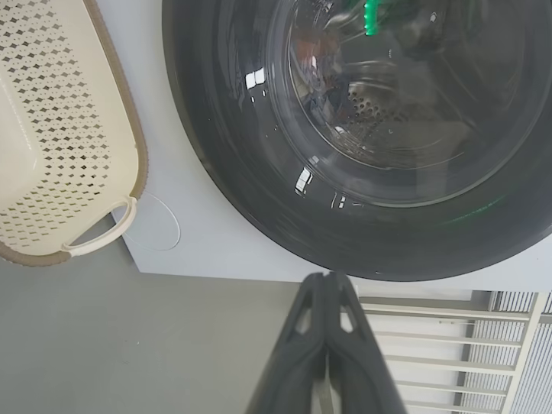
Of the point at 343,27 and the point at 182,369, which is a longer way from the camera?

The point at 182,369

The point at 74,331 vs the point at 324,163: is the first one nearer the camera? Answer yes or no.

No

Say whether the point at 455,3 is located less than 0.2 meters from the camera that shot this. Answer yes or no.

No

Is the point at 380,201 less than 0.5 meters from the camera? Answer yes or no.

Yes

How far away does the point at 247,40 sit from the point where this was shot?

0.39 meters

